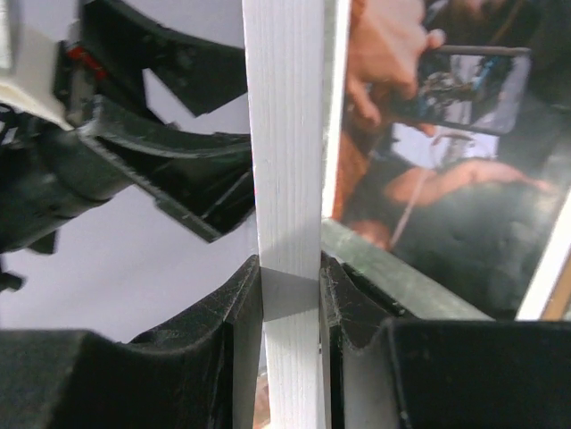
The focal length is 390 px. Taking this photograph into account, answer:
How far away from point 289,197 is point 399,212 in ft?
1.132

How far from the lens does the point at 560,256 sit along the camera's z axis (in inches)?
12.01

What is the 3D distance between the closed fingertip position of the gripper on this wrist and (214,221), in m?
0.090

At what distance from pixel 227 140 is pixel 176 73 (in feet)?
0.322

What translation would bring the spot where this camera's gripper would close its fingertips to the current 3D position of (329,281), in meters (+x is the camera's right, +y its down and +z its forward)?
(0.009, 0.001, -0.039)

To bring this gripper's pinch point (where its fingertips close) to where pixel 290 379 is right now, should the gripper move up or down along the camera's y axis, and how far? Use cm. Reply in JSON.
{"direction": "down", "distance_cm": 4.5}

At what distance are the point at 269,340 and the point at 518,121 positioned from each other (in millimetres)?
279

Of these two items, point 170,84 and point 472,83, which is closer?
point 170,84

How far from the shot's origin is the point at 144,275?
716mm

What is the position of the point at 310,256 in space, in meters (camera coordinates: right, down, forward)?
(0.009, 0.014, 0.131)

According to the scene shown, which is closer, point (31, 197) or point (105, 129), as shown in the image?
point (105, 129)

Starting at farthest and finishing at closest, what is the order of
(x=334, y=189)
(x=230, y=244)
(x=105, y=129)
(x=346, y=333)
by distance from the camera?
(x=230, y=244)
(x=334, y=189)
(x=105, y=129)
(x=346, y=333)

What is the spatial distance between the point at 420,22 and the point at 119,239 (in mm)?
548

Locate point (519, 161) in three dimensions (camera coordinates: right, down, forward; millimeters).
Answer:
(196, -44, 310)

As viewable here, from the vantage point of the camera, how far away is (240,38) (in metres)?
0.608

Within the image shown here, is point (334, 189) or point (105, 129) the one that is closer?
point (105, 129)

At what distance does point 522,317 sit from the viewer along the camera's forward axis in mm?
340

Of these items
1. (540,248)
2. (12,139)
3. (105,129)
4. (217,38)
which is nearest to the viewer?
(105,129)

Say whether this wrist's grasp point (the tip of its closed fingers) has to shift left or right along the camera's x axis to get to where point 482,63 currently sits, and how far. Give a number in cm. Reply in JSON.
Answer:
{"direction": "right", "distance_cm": 16.2}

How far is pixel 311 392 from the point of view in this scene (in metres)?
0.152

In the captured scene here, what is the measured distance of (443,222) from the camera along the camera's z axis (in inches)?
15.47

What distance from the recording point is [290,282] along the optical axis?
0.443 ft

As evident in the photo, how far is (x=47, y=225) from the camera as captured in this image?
0.245 m

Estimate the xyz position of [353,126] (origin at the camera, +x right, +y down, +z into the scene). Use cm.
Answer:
(8.3, -10.6, 46.5)

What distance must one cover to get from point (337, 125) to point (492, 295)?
265 mm

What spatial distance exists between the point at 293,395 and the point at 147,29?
0.728 feet

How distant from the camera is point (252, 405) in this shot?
110 mm
